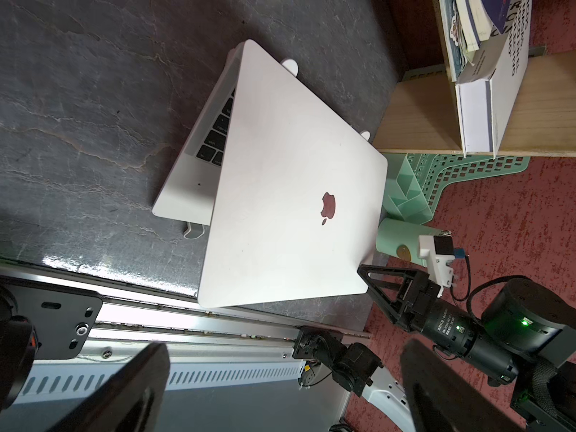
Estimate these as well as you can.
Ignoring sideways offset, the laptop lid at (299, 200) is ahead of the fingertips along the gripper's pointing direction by 0.186 m.
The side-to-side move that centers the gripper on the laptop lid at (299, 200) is 0.017 m to the right.
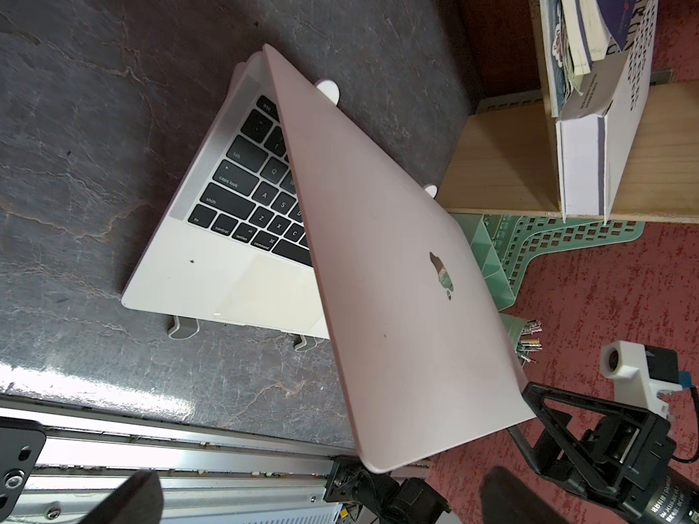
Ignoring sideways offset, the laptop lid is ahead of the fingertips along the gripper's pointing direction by 0.084 m.
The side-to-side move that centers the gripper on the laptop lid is 0.058 m to the right.
